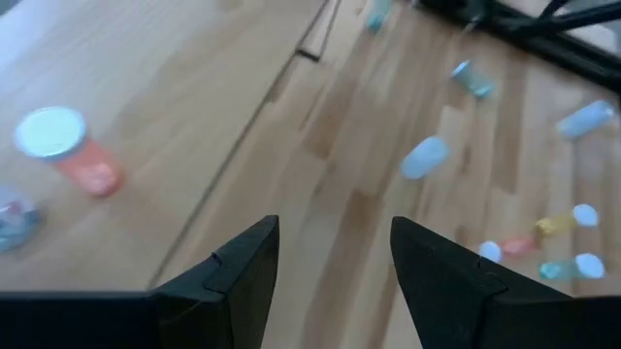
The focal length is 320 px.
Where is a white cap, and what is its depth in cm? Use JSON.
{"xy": [592, 269], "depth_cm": 34.4}
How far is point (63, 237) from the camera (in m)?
0.180
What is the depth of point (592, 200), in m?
0.463
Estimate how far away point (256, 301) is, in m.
0.077
